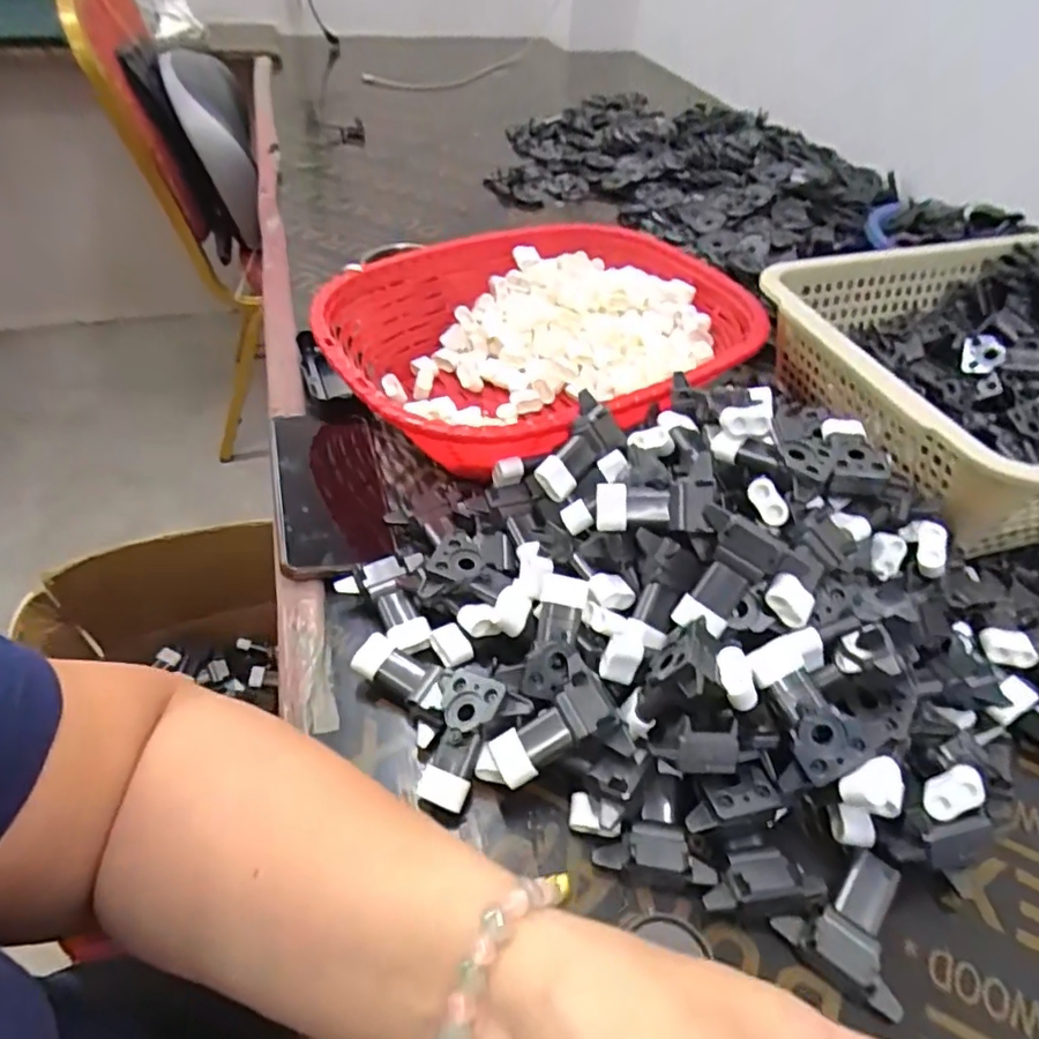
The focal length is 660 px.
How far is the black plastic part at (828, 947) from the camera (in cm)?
30.8
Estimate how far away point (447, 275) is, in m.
0.52
